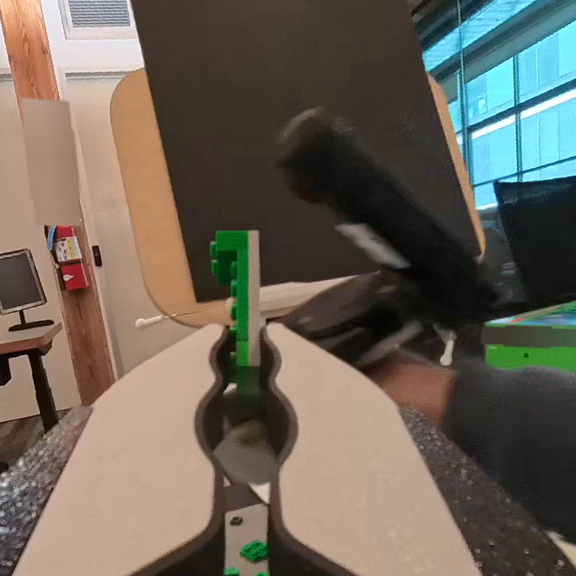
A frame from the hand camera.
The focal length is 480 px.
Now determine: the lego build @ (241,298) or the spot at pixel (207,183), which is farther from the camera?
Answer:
the spot at pixel (207,183)
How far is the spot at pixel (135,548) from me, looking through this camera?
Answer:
roughly 62mm
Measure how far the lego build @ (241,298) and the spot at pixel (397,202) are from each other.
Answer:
roughly 111mm
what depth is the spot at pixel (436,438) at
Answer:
roughly 88mm
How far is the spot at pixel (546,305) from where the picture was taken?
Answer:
roughly 1328mm
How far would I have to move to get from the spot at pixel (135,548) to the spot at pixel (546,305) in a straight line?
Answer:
roughly 1439mm
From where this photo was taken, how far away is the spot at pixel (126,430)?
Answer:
roughly 84mm
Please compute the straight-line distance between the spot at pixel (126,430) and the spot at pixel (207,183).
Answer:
roughly 366mm
